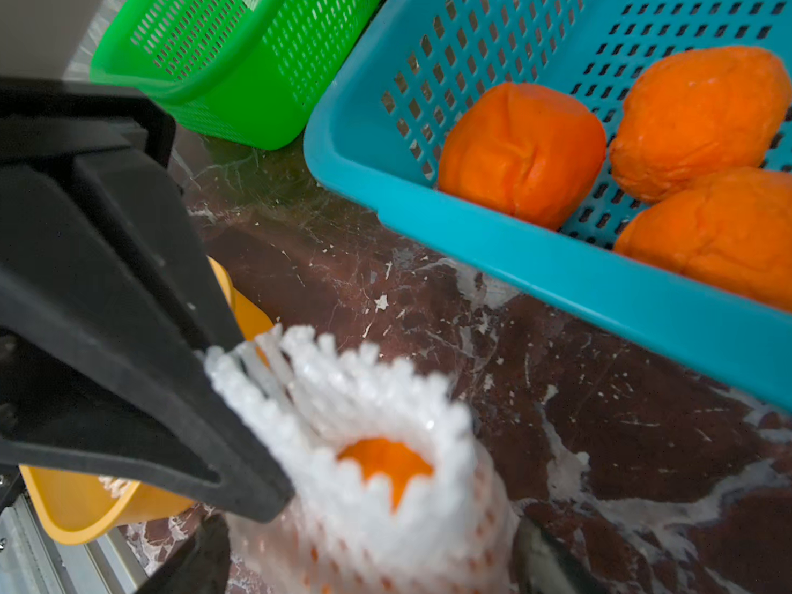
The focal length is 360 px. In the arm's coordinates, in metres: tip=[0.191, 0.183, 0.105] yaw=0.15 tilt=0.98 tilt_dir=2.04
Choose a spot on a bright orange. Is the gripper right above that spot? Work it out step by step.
Bright orange: pixel (770, 235)
Where the gripper would land: (368, 530)
Gap right in the picture ≈ 0.117 m
Gap up in the picture ≈ 0.074 m
Picture right, in the arm's axes = (cos(yaw), sin(yaw)) = (cos(0.15), sin(0.15)) = (0.989, 0.149)
Picture up, in the arm's axes = (-sin(yaw), cos(yaw)) = (-0.149, 0.989)
Move = gap right × picture right + gap up × picture up = 0.117 × (0.989, 0.149) + 0.074 × (-0.149, 0.989) = (0.105, 0.091) m
Target = tip + move = (0.191, 0.183) + (0.105, 0.091) = (0.296, 0.274) m
Length of the move = √(0.105² + 0.091²) = 0.139 m
Lined up (within 0.02 m)? 0.139 ≥ 0.02, so no
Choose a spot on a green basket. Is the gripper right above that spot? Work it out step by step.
Green basket: pixel (237, 63)
Where the gripper would land: (368, 530)
Gap right in the picture ≈ -0.099 m
Gap up in the picture ≈ 0.258 m
Picture right, in the arm's axes = (cos(yaw), sin(yaw)) = (cos(0.15), sin(0.15)) = (0.989, 0.149)
Picture up, in the arm's axes = (-sin(yaw), cos(yaw)) = (-0.149, 0.989)
Move = gap right × picture right + gap up × picture up = -0.099 × (0.989, 0.149) + 0.258 × (-0.149, 0.989) = (-0.136, 0.240) m
Target = tip + move = (0.191, 0.183) + (-0.136, 0.240) = (0.055, 0.423) m
Length of the move = √((-0.136)² + 0.240²) = 0.276 m
Lined up (within 0.02 m)? 0.276 ≥ 0.02, so no
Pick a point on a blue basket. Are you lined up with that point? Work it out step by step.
Blue basket: pixel (434, 52)
Where the gripper would land: (368, 530)
Gap right in the picture ≈ 0.029 m
Gap up in the picture ≈ 0.190 m
Picture right, in the arm's axes = (cos(yaw), sin(yaw)) = (cos(0.15), sin(0.15)) = (0.989, 0.149)
Picture up, in the arm's axes = (-sin(yaw), cos(yaw)) = (-0.149, 0.989)
Move = gap right × picture right + gap up × picture up = 0.029 × (0.989, 0.149) + 0.190 × (-0.149, 0.989) = (0.000, 0.192) m
Target = tip + move = (0.191, 0.183) + (0.000, 0.192) = (0.191, 0.375) m
Length of the move = √(0.000² + 0.192²) = 0.192 m
Lined up (within 0.02 m)? 0.192 ≥ 0.02, so no
